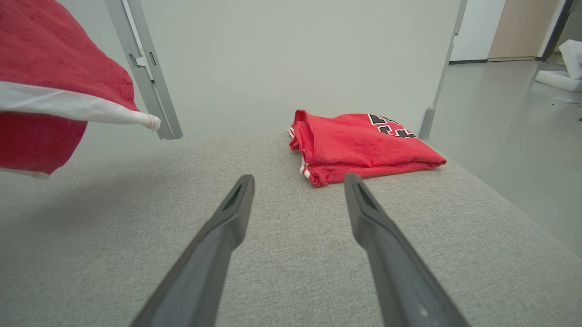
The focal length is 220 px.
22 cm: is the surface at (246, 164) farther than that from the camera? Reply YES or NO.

YES

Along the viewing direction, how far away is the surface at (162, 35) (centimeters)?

60.1 cm

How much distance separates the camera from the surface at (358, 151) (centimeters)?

32.0 cm

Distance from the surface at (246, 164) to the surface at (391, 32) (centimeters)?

68.8 cm

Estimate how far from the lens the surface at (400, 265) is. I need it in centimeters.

6.4 cm

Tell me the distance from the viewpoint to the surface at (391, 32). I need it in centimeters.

71.4 cm

